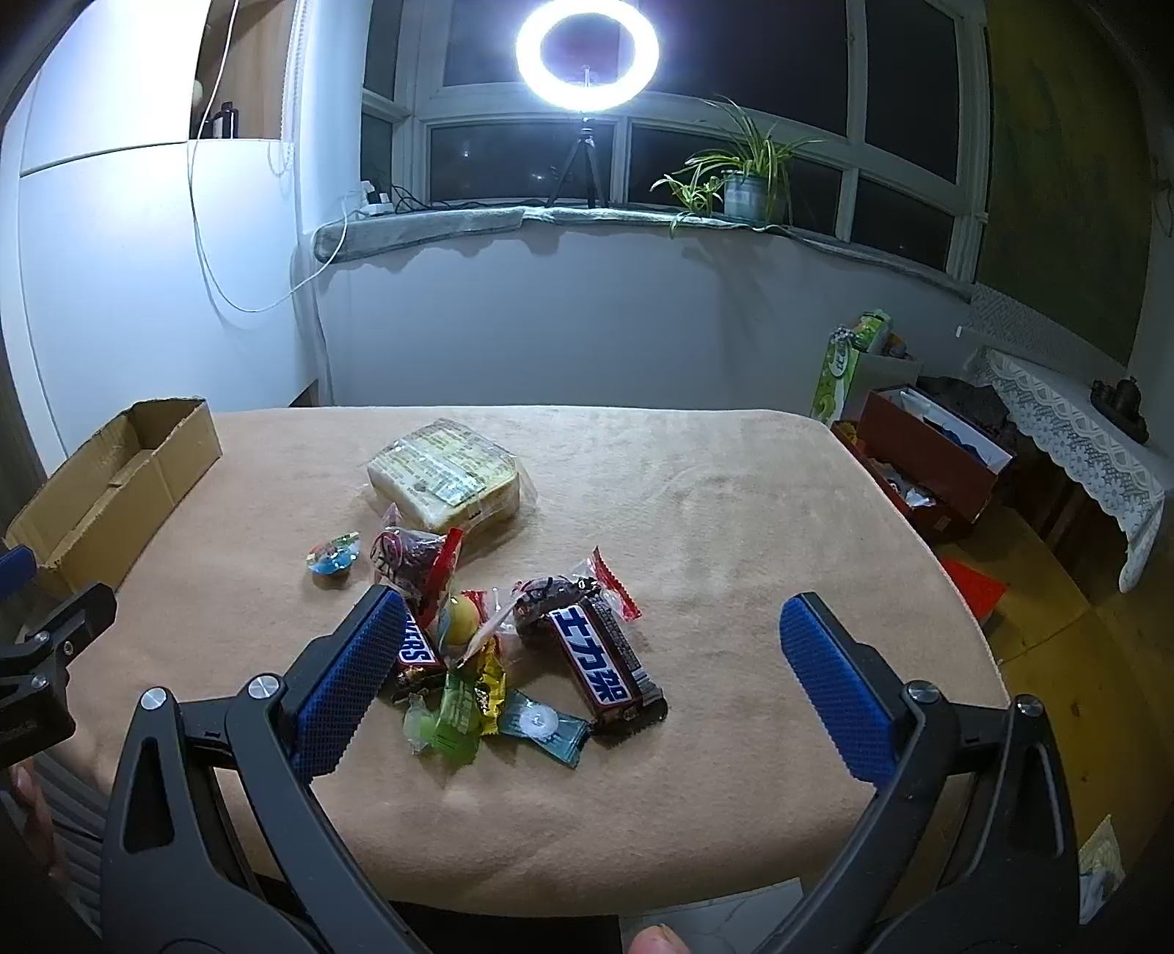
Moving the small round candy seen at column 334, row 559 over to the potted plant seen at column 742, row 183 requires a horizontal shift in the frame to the right.
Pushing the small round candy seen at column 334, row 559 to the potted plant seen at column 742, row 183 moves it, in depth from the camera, farther
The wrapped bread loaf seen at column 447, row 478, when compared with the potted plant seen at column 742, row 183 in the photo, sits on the left.
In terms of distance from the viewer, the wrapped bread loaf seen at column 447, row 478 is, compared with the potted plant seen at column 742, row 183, closer.
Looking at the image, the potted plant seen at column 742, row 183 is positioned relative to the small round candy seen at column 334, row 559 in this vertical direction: up.
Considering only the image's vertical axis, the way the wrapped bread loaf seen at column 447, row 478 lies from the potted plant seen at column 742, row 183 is down.
